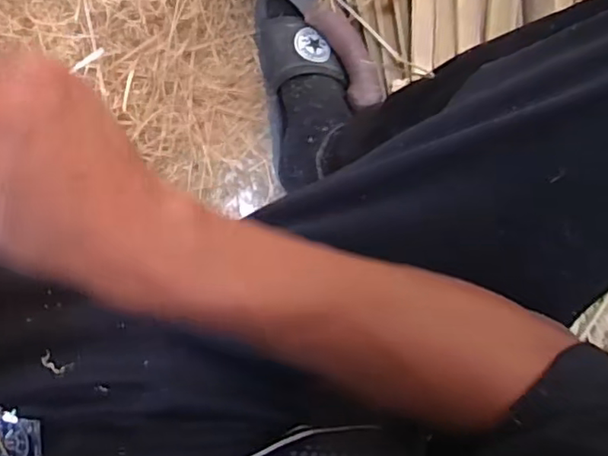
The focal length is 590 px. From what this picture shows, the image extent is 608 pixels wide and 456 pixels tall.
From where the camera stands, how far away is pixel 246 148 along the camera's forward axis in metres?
0.728

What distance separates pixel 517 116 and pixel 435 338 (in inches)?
4.86

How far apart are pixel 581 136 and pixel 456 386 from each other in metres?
0.139

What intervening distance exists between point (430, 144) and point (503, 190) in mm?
45

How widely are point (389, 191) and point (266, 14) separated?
389mm

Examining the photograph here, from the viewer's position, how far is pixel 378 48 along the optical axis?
0.661m

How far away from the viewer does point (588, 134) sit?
317mm

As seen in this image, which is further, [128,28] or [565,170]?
[128,28]

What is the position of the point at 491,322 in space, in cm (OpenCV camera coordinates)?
(8.7, 4.4, 30.7)

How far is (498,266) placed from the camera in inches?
13.71

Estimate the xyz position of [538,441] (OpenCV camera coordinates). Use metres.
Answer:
(0.096, 0.089, 0.278)

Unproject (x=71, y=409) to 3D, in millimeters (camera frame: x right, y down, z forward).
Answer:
(-145, 112, 357)

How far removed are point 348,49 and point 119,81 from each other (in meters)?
0.261

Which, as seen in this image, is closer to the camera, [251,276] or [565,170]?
[251,276]

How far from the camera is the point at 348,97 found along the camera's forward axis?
0.671m

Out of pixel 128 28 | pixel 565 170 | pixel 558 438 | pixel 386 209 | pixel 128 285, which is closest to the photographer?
pixel 128 285

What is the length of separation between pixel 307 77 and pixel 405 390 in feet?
1.423

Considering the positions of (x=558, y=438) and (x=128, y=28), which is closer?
(x=558, y=438)

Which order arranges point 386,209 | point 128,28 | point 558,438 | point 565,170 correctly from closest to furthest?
point 558,438 < point 565,170 < point 386,209 < point 128,28

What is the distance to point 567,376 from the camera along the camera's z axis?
0.290 m

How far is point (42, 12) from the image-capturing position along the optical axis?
2.008ft

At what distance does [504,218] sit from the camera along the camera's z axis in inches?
13.41

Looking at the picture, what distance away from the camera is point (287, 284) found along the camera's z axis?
251 millimetres
